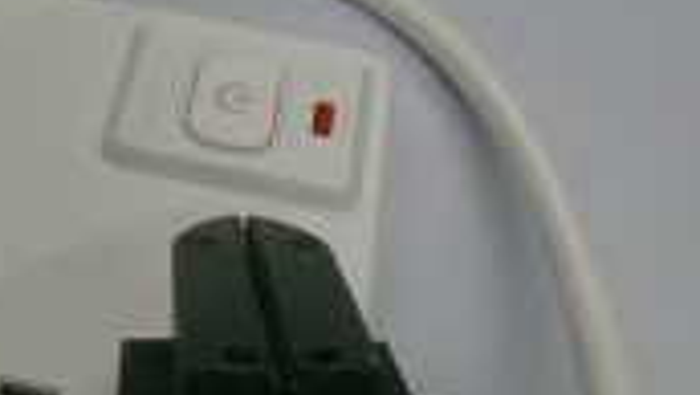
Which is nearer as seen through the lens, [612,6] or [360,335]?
[360,335]

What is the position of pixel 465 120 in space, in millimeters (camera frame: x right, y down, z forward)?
(21, -15, 181)

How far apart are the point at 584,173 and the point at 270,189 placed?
0.07m

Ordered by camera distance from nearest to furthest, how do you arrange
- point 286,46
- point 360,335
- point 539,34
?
point 360,335 < point 286,46 < point 539,34

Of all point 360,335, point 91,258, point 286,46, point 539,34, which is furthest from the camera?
point 539,34

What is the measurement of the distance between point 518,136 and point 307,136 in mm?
49

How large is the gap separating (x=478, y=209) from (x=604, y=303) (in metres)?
0.03

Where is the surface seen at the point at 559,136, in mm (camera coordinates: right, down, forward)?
(39, -11, 184)

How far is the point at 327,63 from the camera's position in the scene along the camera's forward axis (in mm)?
146

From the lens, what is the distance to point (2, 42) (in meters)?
0.13

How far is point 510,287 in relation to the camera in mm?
162

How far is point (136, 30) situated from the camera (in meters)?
0.14

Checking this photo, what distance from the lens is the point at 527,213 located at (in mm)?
172

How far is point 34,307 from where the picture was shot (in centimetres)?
11.1

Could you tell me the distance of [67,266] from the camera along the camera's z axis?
11.6 cm

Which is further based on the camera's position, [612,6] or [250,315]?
[612,6]

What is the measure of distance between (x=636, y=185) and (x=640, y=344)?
3.4cm

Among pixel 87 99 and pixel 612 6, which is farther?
pixel 612 6

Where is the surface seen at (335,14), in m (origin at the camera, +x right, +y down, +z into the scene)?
(-0.004, -0.038, 0.188)

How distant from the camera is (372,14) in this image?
190 millimetres

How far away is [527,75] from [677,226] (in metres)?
0.04

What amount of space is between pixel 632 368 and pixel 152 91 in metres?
0.09

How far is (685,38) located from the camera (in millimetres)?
207
